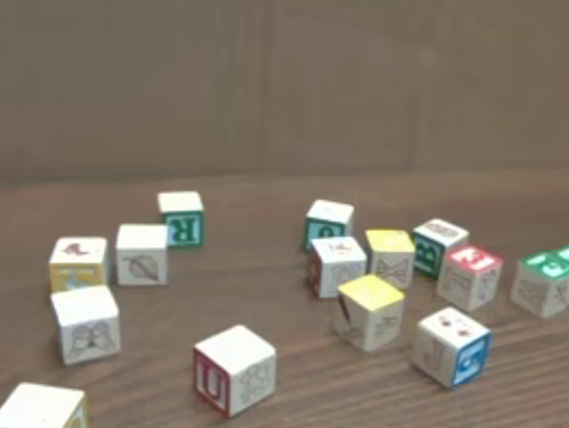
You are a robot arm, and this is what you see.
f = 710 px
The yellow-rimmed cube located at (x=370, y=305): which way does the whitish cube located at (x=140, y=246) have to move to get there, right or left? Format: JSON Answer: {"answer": "right"}
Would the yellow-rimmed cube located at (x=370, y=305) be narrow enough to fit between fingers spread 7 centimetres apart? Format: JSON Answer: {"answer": true}
